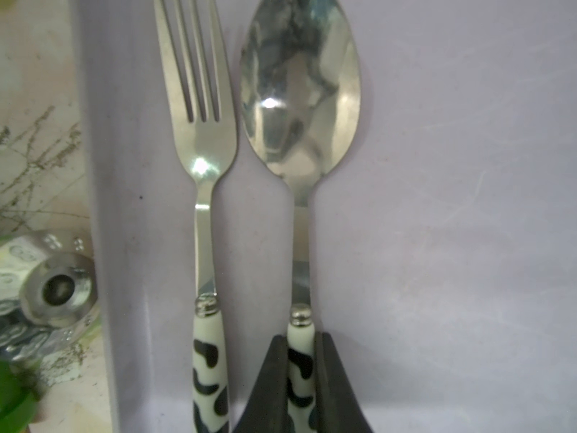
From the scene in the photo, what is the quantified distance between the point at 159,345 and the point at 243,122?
9.3 centimetres

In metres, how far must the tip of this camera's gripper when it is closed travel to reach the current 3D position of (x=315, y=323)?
0.01

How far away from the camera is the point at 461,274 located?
3.46 inches

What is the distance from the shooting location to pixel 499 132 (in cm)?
7.9

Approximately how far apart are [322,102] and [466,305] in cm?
8.8

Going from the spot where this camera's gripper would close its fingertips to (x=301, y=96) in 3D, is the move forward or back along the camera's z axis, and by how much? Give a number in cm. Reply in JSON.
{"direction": "back", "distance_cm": 1.9}

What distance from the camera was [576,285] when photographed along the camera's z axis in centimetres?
8.3

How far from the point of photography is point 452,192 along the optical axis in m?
0.08

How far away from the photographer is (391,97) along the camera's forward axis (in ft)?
0.27

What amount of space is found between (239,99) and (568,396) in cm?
16.4

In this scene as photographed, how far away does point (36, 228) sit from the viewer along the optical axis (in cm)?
11.0

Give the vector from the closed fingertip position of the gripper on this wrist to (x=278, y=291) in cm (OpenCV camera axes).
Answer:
(-0.9, -2.1, 0.1)

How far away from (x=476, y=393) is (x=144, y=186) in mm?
152

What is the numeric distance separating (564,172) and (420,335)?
0.07 meters

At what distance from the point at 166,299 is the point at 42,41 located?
10.5 centimetres

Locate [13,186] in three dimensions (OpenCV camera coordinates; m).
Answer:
(-0.115, -0.012, 0.108)

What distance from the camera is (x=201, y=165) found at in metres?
0.09

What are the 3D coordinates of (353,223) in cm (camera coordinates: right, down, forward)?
(2.5, 0.2, 9.0)

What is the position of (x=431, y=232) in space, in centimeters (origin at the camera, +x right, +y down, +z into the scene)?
(5.3, 0.5, 8.7)

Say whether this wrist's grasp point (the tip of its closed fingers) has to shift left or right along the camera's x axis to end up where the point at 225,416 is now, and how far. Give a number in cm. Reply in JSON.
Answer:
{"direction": "left", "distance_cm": 3.0}

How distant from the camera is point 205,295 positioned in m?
0.10

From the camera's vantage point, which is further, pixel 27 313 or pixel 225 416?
pixel 225 416

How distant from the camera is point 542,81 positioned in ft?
0.25
